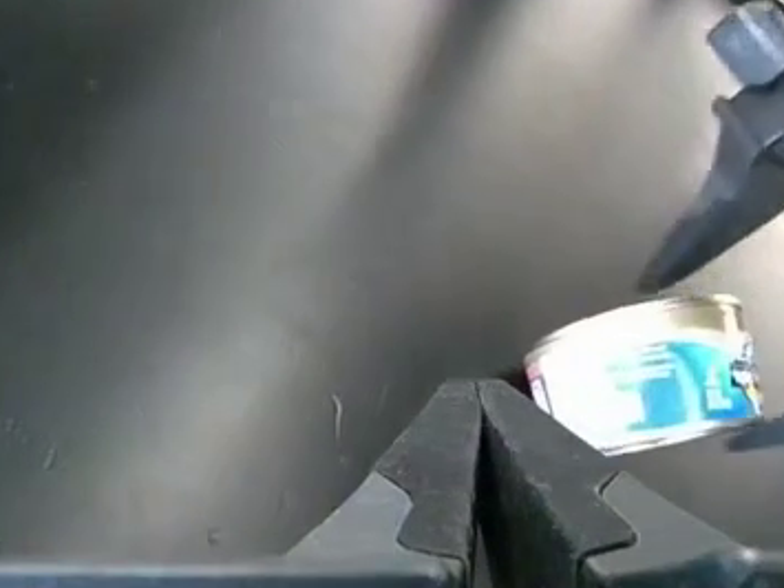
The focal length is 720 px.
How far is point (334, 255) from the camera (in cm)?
28.3
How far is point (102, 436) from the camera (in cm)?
21.5
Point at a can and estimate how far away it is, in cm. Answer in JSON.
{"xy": [643, 381], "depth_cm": 22.5}
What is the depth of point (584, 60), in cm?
43.0
